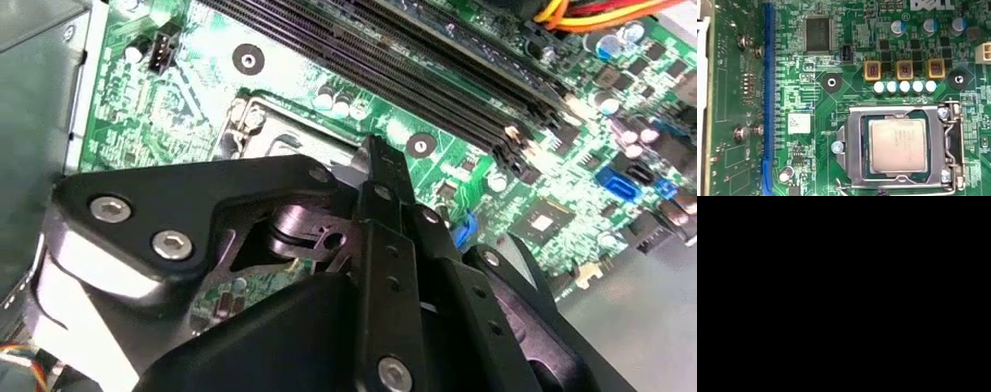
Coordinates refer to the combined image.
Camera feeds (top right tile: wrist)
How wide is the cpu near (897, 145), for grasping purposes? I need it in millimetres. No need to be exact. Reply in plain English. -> The cpu near (897, 145) is roughly 32 millimeters across.
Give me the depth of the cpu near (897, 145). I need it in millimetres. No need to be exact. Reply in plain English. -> The cpu near (897, 145) is at a depth of 178 millimeters.
